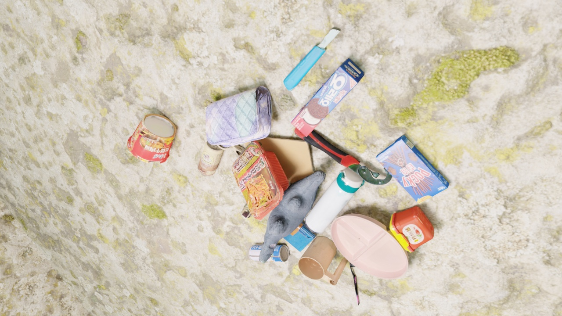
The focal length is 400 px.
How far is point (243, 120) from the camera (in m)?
1.044
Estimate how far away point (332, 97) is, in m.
0.923
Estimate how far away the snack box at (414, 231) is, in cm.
99.6
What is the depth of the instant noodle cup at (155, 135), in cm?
127.7
